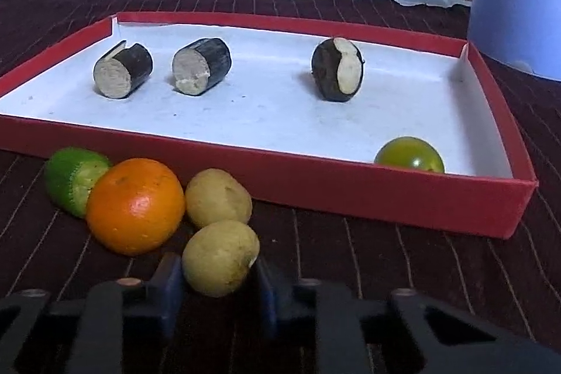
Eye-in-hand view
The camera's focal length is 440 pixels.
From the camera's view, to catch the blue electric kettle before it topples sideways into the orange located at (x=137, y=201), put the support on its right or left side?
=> Left
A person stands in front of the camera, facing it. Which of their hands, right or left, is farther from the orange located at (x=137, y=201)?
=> Left
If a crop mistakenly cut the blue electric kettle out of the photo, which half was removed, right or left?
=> Right
